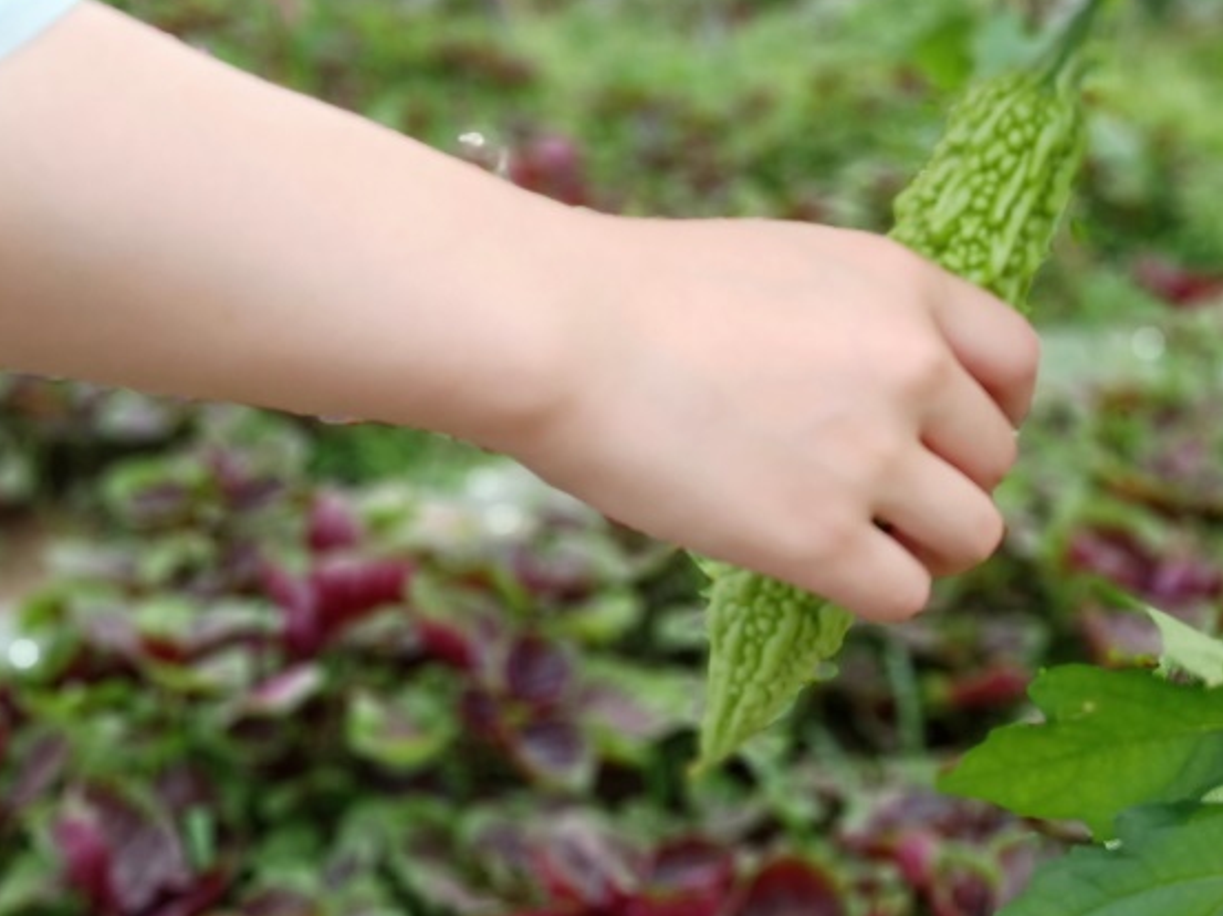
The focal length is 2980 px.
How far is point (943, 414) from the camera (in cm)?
75.9
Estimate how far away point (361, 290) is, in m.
0.707
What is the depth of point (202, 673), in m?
1.585
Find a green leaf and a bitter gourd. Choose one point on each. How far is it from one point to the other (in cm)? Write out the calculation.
Green leaf: pixel (1157, 740), depth ≈ 80.0 cm
Bitter gourd: pixel (967, 240), depth ≈ 86.3 cm
Gap in the image plane ≈ 14.5 cm
Depth gap = 86.3 - 80.0 = 6.3 cm
Total distance = √(gap in the image plane² + depth gap²) = √(14.5² + 6.3²) = 15.8 cm
